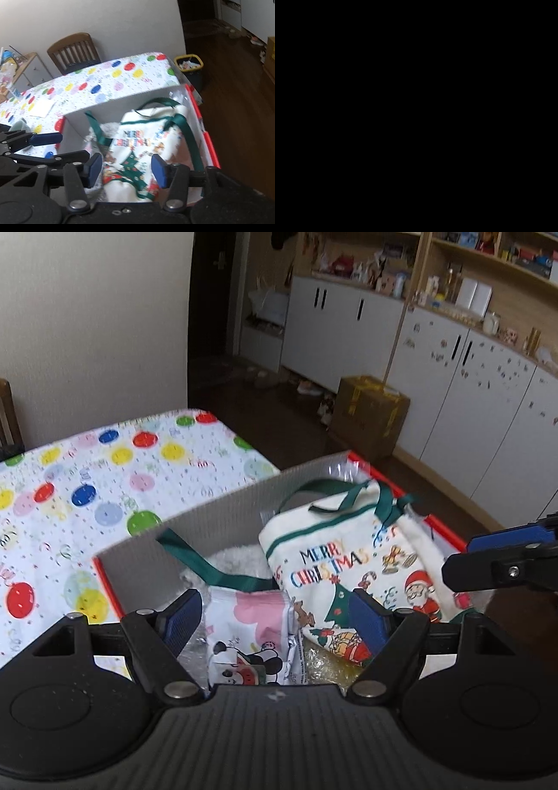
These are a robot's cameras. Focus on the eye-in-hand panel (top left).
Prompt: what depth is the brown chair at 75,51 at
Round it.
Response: About 129 cm from the camera.

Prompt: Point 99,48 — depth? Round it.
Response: 131 cm.

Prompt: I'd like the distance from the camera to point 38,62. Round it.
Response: About 125 cm.

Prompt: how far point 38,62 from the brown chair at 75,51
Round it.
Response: My estimate is 37 cm.

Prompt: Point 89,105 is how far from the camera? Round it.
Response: I'd say 52 cm.

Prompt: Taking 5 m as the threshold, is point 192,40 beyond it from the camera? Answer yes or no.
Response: No

